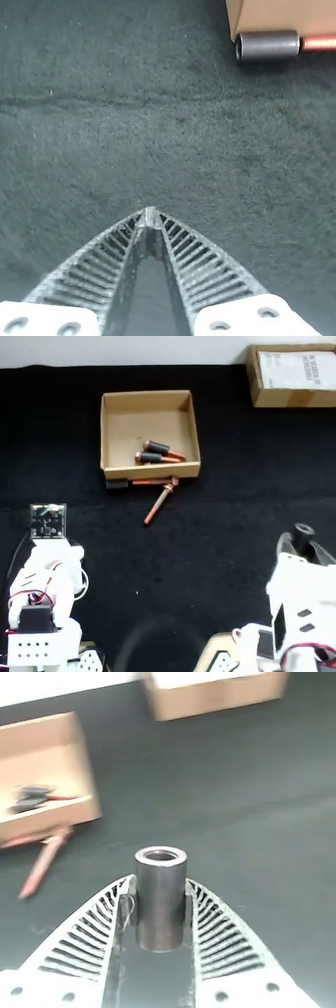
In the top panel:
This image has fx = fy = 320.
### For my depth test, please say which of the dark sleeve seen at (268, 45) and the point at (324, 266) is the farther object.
That's the dark sleeve seen at (268, 45).

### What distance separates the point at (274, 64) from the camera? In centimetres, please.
It's 18.0 centimetres away.

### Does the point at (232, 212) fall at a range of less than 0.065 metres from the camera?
no

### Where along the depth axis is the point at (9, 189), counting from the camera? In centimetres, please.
About 16.0 centimetres.

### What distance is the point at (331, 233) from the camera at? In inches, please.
Roughly 5.9 inches from the viewpoint.

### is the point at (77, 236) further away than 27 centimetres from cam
no

